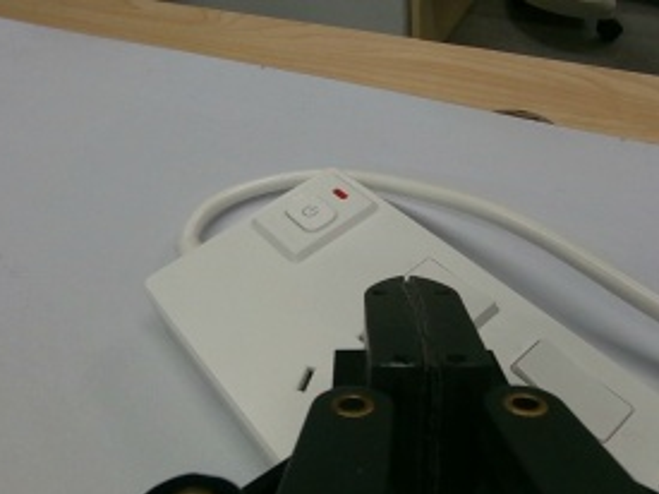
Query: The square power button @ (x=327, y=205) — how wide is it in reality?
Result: 1.5 inches
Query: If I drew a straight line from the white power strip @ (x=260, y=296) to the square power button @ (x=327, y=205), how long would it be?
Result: 1.7 inches
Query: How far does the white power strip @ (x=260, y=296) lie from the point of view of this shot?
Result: 6.6 inches
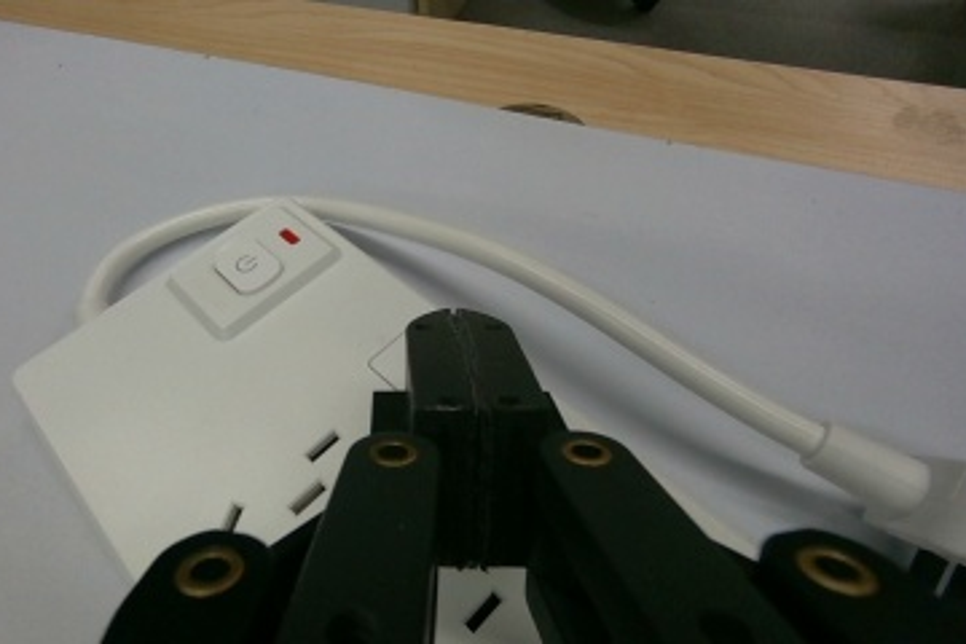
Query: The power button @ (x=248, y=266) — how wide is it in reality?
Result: 0.5 inches
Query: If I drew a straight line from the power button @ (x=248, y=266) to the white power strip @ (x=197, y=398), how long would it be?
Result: 1.4 inches
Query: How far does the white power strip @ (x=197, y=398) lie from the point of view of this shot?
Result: 5.1 inches
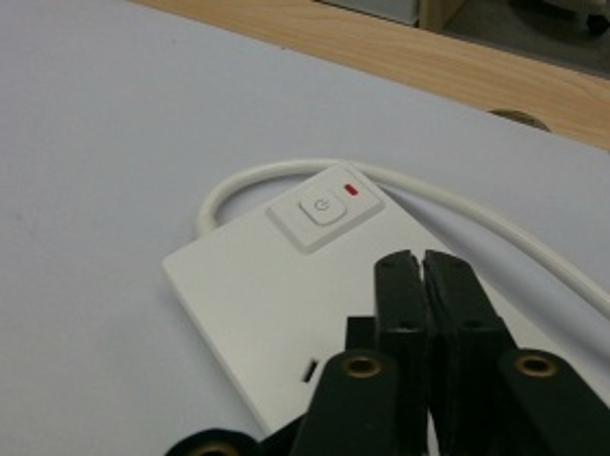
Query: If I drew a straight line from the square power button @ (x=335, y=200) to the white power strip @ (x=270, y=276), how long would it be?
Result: 1.6 inches
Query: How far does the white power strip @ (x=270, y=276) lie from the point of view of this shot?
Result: 6.5 inches
